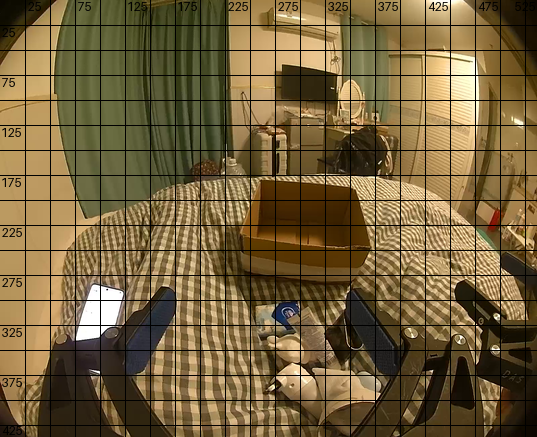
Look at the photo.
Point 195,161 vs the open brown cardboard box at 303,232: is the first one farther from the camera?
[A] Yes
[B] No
[A]
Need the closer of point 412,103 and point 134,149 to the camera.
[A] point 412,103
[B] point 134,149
[B]
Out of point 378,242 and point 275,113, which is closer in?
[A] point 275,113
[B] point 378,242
[B]
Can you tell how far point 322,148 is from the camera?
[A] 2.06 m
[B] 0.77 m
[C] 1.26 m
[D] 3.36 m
[A]
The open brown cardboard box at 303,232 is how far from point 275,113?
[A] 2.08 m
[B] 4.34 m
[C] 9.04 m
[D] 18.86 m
[A]
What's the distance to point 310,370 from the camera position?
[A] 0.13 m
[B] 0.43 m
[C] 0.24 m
[C]
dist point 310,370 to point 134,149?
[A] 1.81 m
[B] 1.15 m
[A]
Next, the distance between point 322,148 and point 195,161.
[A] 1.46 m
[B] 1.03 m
[A]
